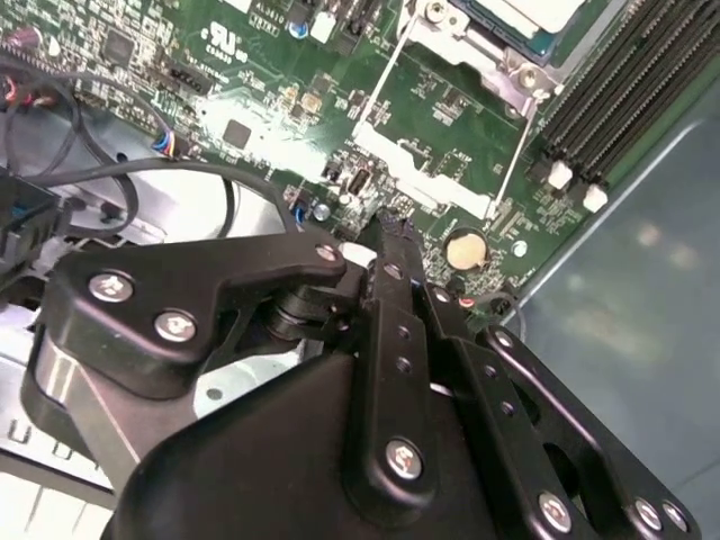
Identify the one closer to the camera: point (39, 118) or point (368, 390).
point (368, 390)
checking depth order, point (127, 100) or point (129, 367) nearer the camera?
point (129, 367)
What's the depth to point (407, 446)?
0.065 m
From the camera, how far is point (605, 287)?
0.223 m
